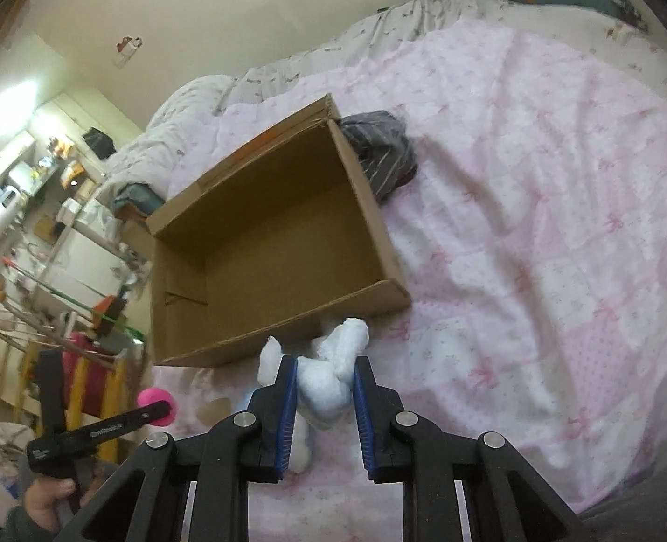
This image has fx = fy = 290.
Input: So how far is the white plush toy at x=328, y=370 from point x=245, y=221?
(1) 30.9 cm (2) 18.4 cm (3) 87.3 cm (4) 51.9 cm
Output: (1)
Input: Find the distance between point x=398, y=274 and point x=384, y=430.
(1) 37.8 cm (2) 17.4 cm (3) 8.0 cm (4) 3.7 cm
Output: (2)
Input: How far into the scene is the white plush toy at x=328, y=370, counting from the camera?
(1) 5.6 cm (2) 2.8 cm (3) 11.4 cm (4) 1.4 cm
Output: (3)
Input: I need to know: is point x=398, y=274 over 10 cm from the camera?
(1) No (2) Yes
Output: (2)
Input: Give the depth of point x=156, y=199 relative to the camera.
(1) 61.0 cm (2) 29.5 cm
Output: (1)
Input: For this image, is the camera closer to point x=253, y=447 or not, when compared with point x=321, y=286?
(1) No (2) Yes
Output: (2)
